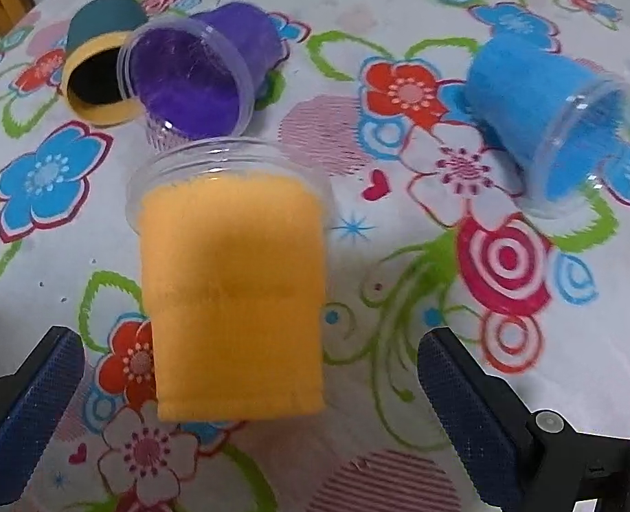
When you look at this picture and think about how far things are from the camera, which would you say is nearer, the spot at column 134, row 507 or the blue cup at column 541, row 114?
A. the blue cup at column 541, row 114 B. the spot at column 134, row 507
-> B. the spot at column 134, row 507
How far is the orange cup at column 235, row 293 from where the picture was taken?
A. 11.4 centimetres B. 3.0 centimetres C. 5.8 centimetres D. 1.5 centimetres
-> A. 11.4 centimetres
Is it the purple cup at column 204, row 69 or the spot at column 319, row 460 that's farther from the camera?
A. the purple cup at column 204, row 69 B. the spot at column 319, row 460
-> A. the purple cup at column 204, row 69
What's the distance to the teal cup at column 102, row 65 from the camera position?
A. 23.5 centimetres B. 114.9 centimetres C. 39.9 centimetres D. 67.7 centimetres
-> A. 23.5 centimetres
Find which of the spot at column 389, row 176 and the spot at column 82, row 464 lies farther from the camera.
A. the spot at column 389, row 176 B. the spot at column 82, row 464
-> A. the spot at column 389, row 176
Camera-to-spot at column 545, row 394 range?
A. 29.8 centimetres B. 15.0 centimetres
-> B. 15.0 centimetres
